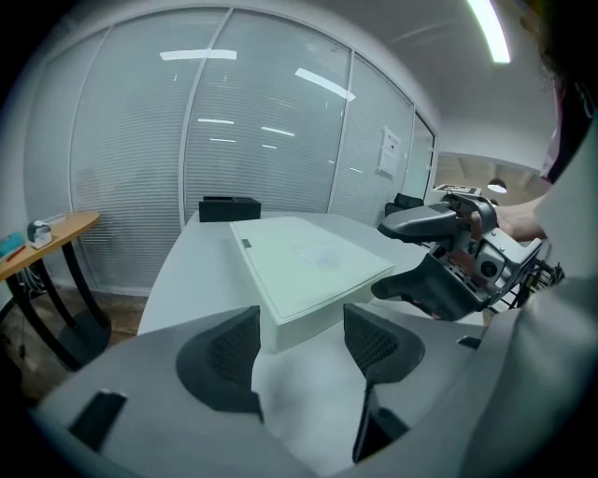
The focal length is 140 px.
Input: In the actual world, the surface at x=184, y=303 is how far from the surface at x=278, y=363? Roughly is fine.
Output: Around 15 centimeters.
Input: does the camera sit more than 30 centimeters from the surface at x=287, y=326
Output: No.
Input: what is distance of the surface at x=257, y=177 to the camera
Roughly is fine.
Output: Around 85 centimeters.
